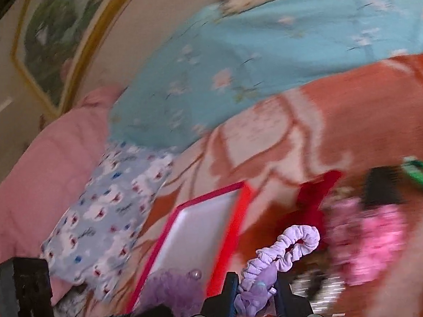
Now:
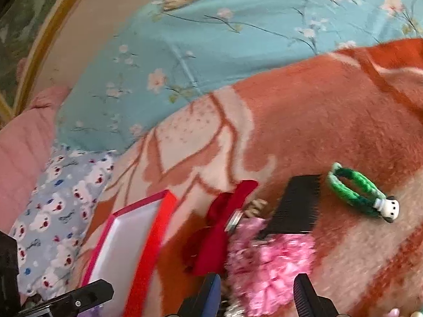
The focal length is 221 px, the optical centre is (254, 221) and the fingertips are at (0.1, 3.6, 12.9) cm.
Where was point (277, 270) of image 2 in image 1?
[378, 239]
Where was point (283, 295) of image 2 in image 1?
[383, 262]
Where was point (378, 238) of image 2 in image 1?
out of view
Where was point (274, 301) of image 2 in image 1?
[374, 268]
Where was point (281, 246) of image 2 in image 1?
[381, 219]
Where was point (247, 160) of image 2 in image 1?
[322, 156]
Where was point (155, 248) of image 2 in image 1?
[235, 233]
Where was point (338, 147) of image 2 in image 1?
[405, 144]
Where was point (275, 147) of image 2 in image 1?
[348, 144]
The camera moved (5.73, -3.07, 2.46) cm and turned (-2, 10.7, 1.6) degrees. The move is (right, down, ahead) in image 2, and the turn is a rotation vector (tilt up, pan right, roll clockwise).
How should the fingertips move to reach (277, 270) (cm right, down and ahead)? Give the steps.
Match in image 1: (378, 239)
Lens distortion: too large to triangulate
Depth ≈ 16.2 cm
Right of the camera = (x - centre x) · depth / focal length = (277 - 254) · 16.2 / 221 = 1.7 cm
Down from the camera = (y - centre y) · depth / focal length = (270 - 221) · 16.2 / 221 = 3.6 cm
From the fingertips = (right, down, depth) - fingertips = (1.7, 3.6, 16.2) - (0.1, 3.6, 12.9) = (1.6, 0.0, 3.3) cm
Between the fingers? no
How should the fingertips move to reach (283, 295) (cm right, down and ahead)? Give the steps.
Match in image 1: (383, 262)
Lens distortion: too large to triangulate
Depth ≈ 16.7 cm
Right of the camera ≈ 2.4 cm
Down from the camera ≈ 5.9 cm
From the fingertips = (right, down, depth) - fingertips = (2.4, 5.9, 16.7) - (0.1, 3.6, 12.9) = (2.3, 2.3, 3.8) cm
Between the fingers? no
